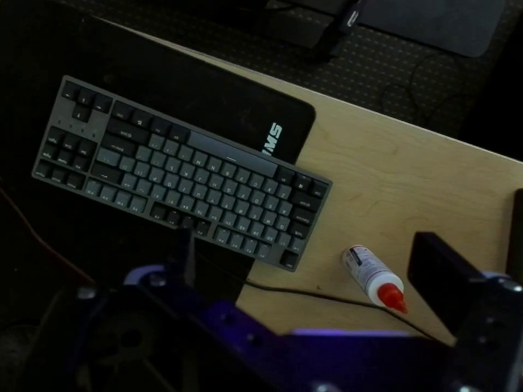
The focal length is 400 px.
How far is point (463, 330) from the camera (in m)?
0.091
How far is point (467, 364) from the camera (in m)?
0.076
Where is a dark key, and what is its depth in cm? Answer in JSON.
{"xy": [116, 143], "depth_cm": 48.8}
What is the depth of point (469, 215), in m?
0.554
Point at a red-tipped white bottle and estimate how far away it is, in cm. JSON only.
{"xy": [380, 282], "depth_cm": 45.7}
